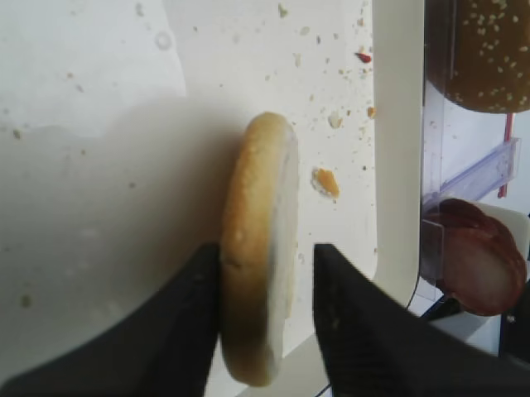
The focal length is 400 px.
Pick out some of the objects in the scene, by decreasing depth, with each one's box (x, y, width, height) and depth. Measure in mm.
bread crumb: [312, 169, 28, 29], 209 mm
bread crumb: [328, 111, 15, 18], 204 mm
seeded burger bun: [426, 0, 104, 113], 194 mm
white tray: [0, 0, 423, 395], 136 mm
bread crumb: [20, 294, 12, 15], 130 mm
seeded burger bun: [221, 112, 77, 274], 104 mm

